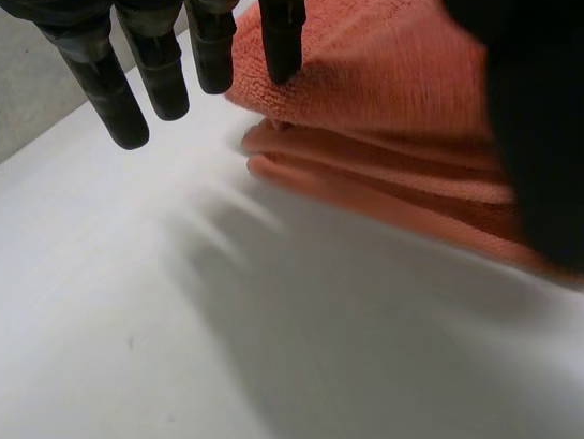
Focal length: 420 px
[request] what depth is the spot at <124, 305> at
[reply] About 8.2 in
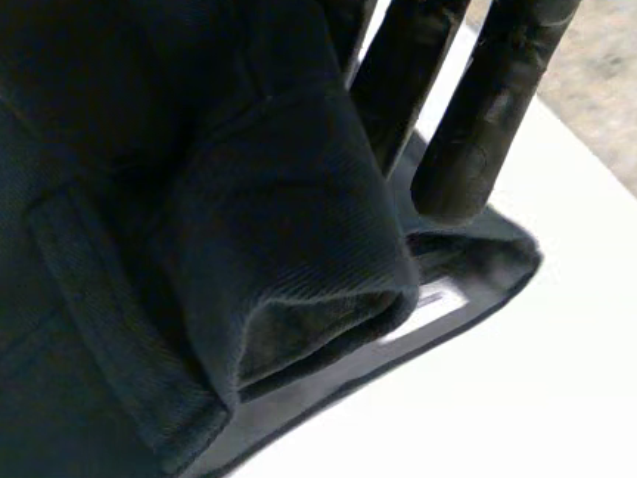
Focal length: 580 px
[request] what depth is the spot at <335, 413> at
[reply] About 8.3 in
